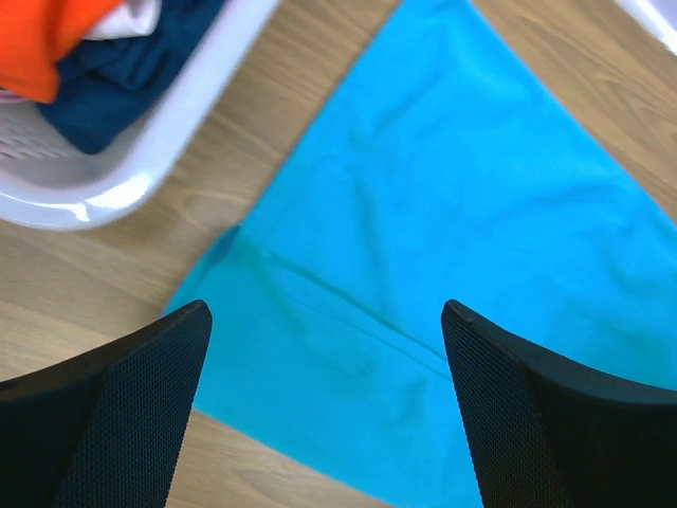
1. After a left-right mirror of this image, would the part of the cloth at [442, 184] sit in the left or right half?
left
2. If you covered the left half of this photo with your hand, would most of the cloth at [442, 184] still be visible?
yes
